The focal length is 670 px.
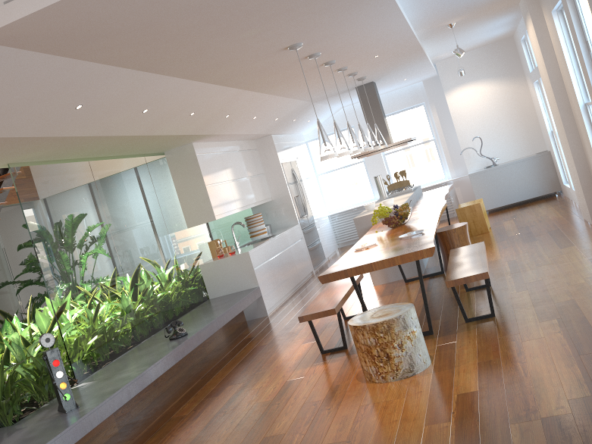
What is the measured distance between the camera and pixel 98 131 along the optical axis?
5.33 meters

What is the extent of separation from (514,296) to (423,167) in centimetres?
710

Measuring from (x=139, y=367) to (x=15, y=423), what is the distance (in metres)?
0.99

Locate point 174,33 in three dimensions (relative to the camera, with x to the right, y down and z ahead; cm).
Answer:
(-75, -117, 410)

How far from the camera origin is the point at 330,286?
6431 mm

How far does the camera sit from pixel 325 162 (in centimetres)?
1301

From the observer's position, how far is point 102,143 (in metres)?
5.90

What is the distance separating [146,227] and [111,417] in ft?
8.46

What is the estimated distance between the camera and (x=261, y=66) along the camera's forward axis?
19.8 feet

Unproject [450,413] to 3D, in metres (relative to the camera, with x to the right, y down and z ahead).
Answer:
(0.82, 1.02, 3.67)

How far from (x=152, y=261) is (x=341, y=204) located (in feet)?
20.8

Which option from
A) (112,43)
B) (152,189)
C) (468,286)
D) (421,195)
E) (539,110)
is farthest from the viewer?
(539,110)

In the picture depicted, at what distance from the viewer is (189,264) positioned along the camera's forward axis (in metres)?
8.03

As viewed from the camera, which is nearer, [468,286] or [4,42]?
[4,42]

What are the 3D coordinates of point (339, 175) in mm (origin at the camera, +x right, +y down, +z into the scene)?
(825, -897, 12943)

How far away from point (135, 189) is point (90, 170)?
2.66 ft

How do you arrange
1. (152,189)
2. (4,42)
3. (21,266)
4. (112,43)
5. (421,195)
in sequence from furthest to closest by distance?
(421,195) > (21,266) > (152,189) > (112,43) > (4,42)

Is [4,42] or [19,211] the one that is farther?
[19,211]

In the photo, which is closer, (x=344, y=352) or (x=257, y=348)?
(x=344, y=352)

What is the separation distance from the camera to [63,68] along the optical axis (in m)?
3.97

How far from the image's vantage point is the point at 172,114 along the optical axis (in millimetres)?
6194

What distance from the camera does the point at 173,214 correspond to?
26.2 feet

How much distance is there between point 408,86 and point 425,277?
572cm
